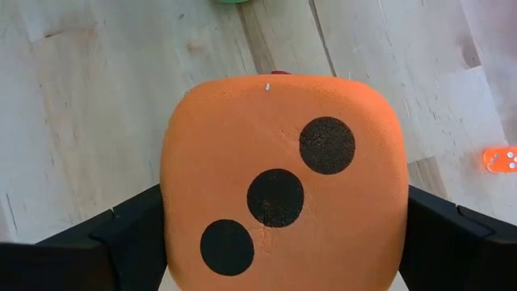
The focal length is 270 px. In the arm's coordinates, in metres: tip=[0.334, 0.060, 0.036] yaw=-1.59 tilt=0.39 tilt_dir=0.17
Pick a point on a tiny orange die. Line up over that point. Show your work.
Tiny orange die: pixel (502, 158)
Spot straight below the gripper: (283, 189)
Error right in the picture ≈ 0.122 m
Error up in the picture ≈ 0.011 m
Picture right, in the arm's axes = (cos(yaw), sin(yaw)) = (cos(-1.59), sin(-1.59)) = (-0.019, -1.000)
Picture up, in the arm's axes = (-sin(yaw), cos(yaw)) = (1.000, -0.019)
Move = error right × picture right + error up × picture up = 0.122 × (-0.019, -1.000) + 0.011 × (1.000, -0.019) = (0.009, -0.122) m
Goal = tip + move = (0.334, 0.060) + (0.009, -0.122) = (0.343, -0.062) m
Length of the move = √(0.009² + (-0.122)²) = 0.122 m
Lined up already (within 0.02 m)? 0.122 ≥ 0.02, so no
